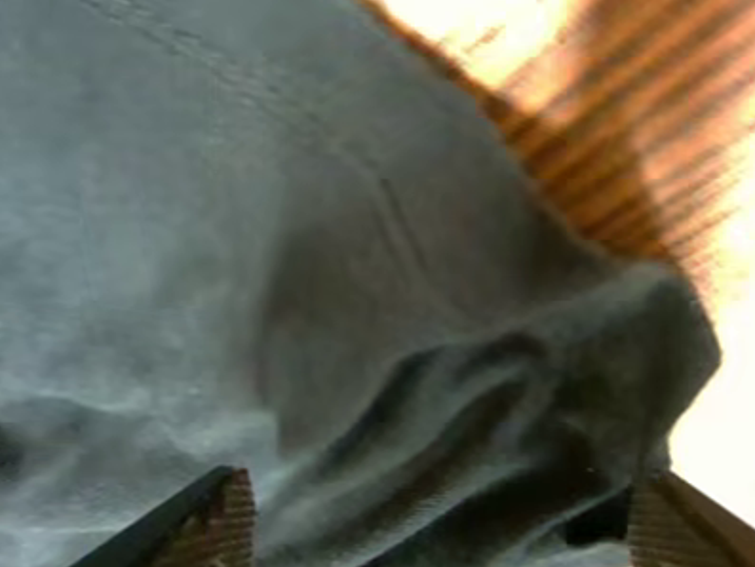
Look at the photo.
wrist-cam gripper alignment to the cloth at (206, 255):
left: 39 millimetres, up: 32 millimetres
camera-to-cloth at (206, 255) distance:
102 millimetres
